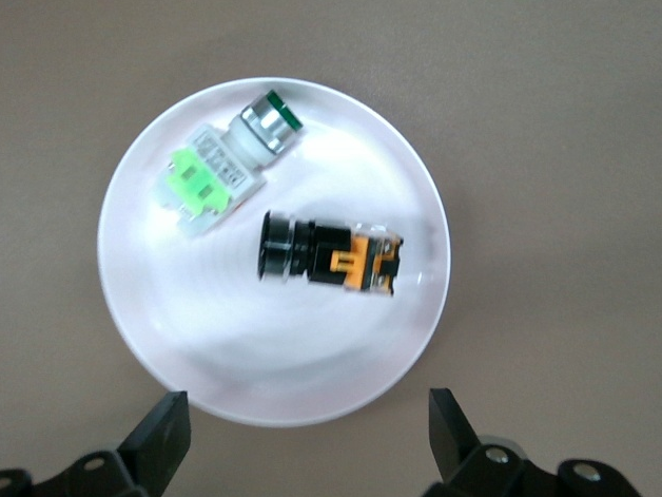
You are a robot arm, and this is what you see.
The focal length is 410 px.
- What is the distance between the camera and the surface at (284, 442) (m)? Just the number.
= 0.255
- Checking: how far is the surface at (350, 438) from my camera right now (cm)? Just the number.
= 25.2
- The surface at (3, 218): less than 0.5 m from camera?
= yep
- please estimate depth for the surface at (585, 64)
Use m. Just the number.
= 0.208
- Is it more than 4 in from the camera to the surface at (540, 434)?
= yep
